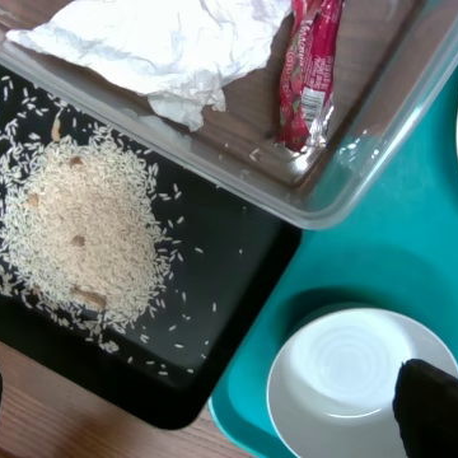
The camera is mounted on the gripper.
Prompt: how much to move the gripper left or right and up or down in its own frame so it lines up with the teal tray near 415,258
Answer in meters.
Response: Aligning the claw with the teal tray near 415,258 in the gripper's own frame takes 0.150 m to the right and 0.076 m down.

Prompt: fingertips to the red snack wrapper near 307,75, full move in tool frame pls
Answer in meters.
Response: Shift 0.061 m to the right, 0.045 m up and 0.184 m forward.

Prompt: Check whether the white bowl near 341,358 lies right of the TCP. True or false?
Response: true

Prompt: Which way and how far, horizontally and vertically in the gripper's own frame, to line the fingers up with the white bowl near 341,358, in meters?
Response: To center the white bowl near 341,358 on the tool axis, the gripper moves 0.103 m to the right and 0.149 m down.

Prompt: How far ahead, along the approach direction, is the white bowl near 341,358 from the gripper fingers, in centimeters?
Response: Looks like 16.0 cm.

